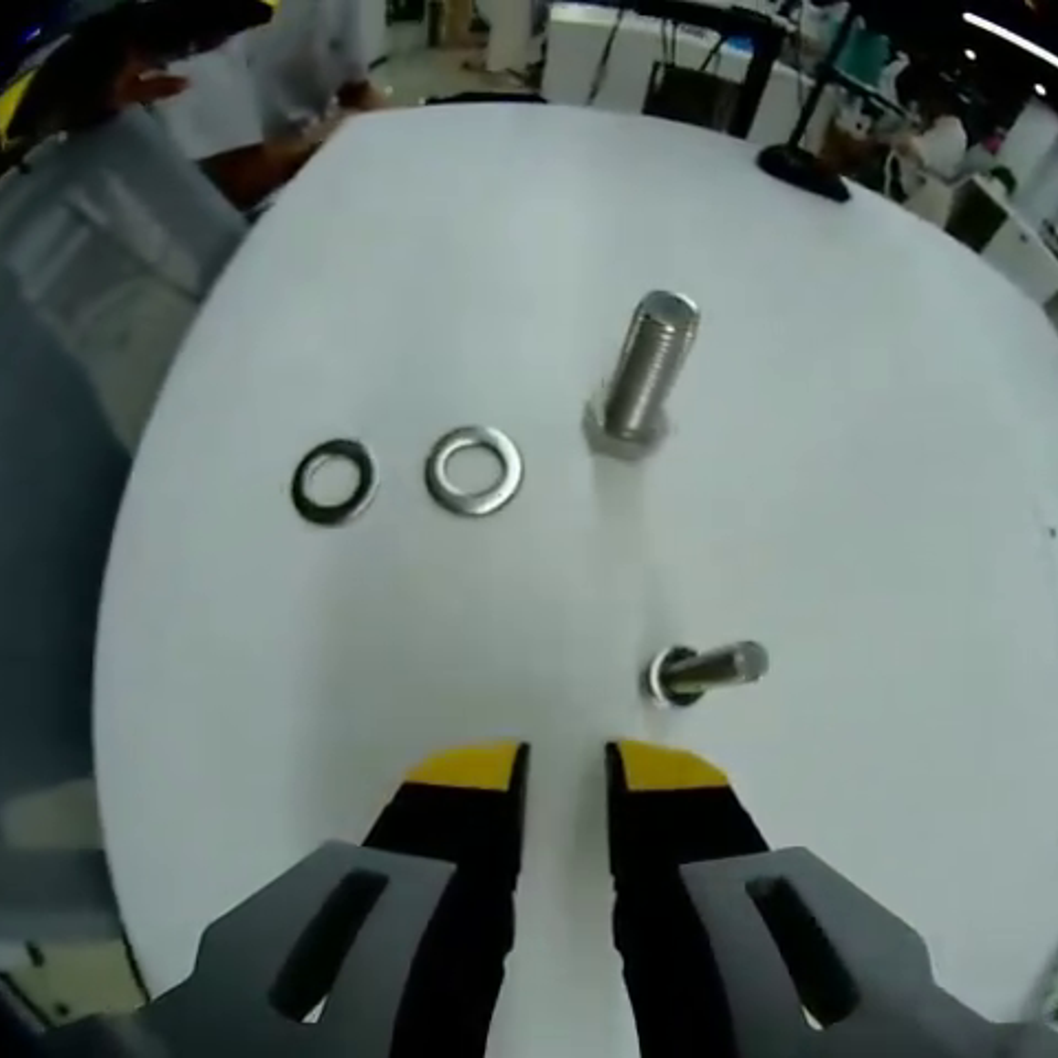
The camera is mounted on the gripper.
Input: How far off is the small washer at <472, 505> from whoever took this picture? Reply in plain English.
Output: Looking through the camera, the small washer at <472, 505> is about 162 mm away.
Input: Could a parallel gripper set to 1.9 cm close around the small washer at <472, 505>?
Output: No.
